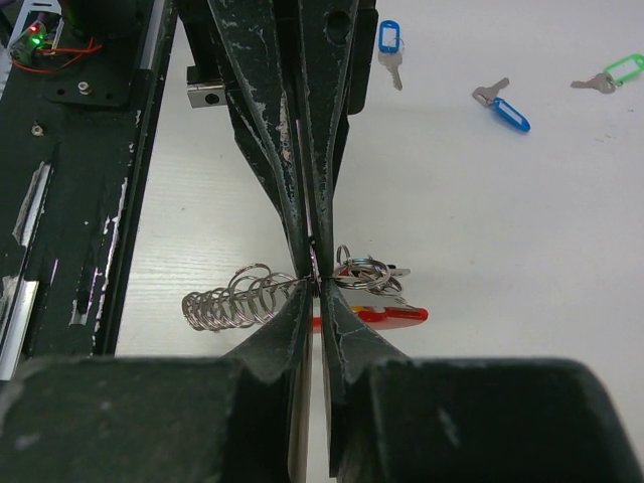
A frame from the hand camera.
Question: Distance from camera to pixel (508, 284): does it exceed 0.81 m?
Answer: no

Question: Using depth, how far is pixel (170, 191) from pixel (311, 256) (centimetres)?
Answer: They're about 23.0 cm apart.

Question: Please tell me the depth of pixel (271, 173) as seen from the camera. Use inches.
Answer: Looks like 6.2 in.

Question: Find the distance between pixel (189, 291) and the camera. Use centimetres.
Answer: It's roughly 30.0 cm from the lens.

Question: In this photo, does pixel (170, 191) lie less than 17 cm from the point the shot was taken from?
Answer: no

